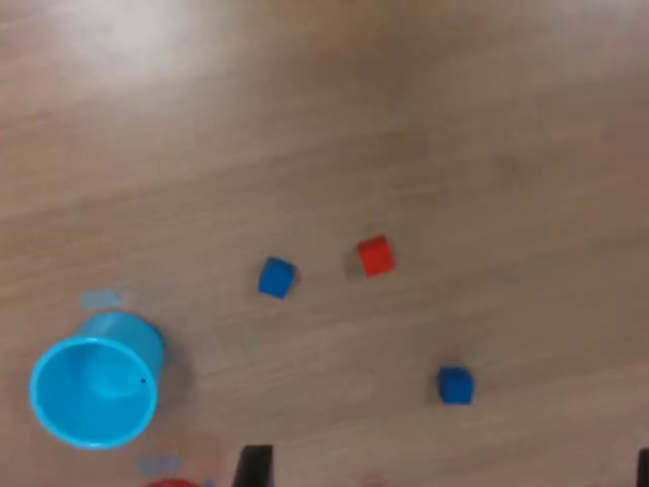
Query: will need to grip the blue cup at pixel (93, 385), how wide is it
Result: around 94 millimeters
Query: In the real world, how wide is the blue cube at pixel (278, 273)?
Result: around 28 millimeters
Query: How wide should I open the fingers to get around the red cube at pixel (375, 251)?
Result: around 25 millimeters
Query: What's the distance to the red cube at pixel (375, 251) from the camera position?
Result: around 526 millimeters
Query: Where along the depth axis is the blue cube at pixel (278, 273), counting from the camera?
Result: around 525 millimeters
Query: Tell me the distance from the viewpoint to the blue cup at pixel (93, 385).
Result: around 564 millimeters
